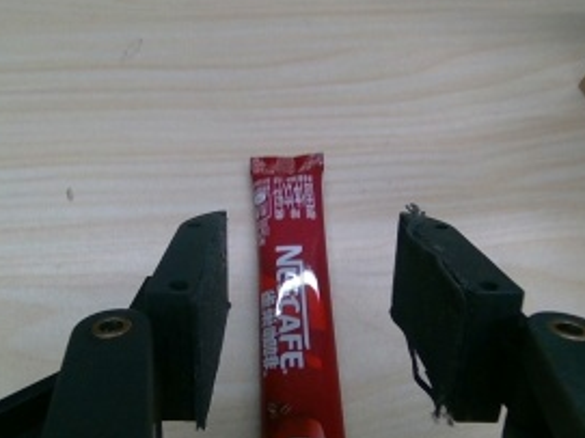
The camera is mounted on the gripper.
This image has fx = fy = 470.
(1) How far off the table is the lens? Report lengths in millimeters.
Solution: It's 139 mm up.
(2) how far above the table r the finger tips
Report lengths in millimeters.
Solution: The tips are 41 mm up.
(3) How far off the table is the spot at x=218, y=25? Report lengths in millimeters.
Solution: It's 0 mm up.
